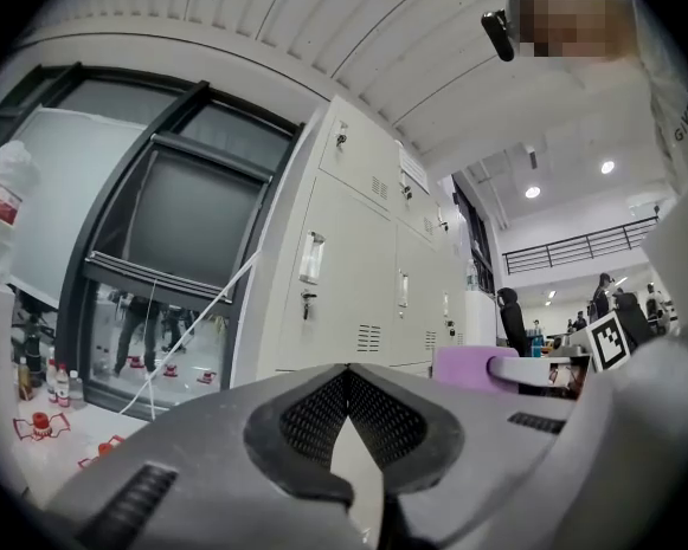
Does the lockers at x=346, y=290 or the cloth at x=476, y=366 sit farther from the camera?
Probably the lockers.
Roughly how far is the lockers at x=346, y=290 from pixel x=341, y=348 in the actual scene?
They're about 12.6 cm apart.
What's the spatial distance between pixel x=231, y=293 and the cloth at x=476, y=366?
Roughly 100.5 cm.
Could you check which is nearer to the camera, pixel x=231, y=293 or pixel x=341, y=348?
Going with pixel x=341, y=348.
